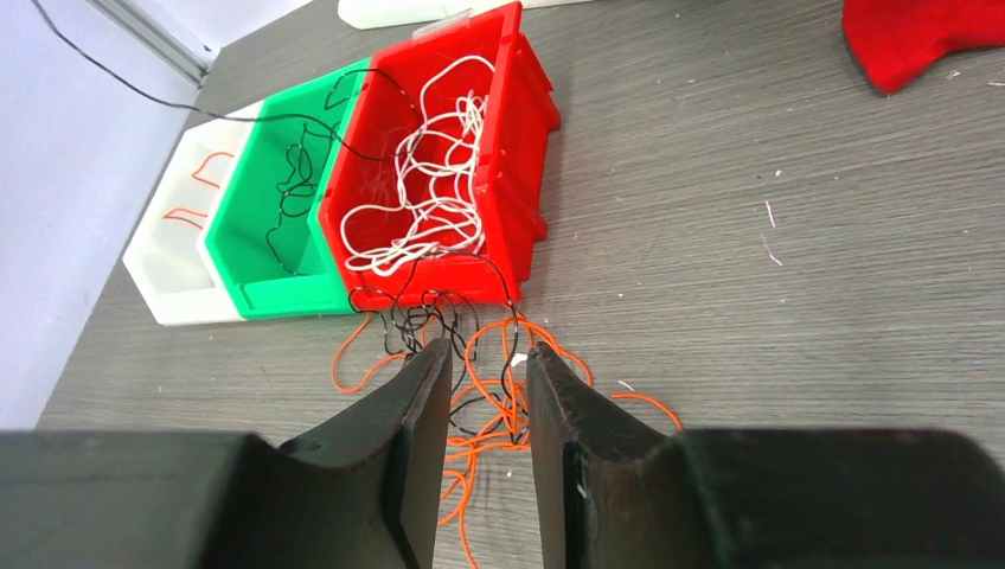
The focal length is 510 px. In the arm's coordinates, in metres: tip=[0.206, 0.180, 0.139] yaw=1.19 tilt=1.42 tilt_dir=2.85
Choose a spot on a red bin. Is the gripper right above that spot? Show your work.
Red bin: at (522, 113)
Going straight down, the gripper lands at: (624, 444)
Gap right in the picture ~ -0.022 m
Gap up in the picture ~ 0.189 m
Picture right, in the arm's axes = (cos(yaw), sin(yaw)) = (cos(1.19), sin(1.19)) = (0.372, 0.928)
Picture up, in the arm's axes = (-sin(yaw), cos(yaw)) = (-0.928, 0.372)
Move = gap right * picture right + gap up * picture up = -0.022 * (0.372, 0.928) + 0.189 * (-0.928, 0.372) = (-0.184, 0.050) m
Goal = tip + move = (0.206, 0.180) + (-0.184, 0.050) = (0.022, 0.230) m
Length of the move = sqrt((-0.184)**2 + 0.050**2) = 0.191 m
Lined up (within 0.02 m)? 0.191 >= 0.02, so no
